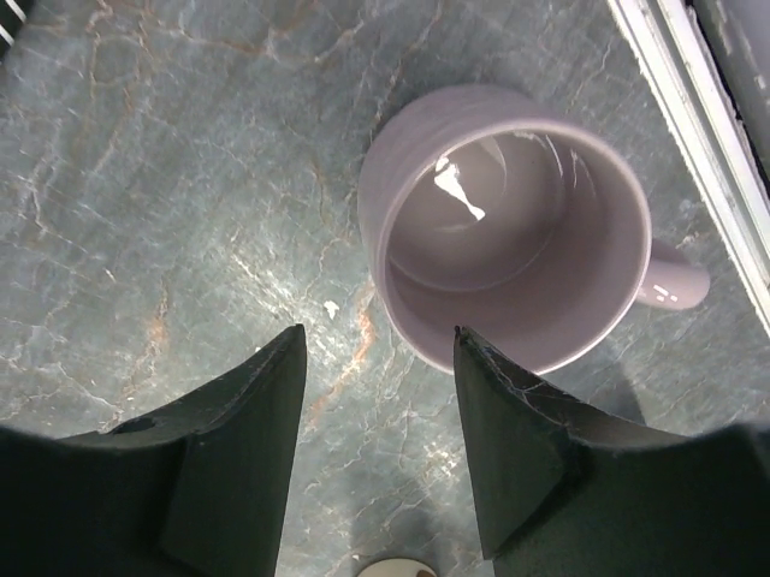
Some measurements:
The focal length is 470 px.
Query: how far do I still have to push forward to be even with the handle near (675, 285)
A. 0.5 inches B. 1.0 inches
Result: B.
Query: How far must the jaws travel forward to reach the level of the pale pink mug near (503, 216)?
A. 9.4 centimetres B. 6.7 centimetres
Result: A.
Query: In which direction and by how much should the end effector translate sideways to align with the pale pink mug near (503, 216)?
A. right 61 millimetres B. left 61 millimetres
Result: A.
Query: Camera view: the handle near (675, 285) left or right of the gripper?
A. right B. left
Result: A.
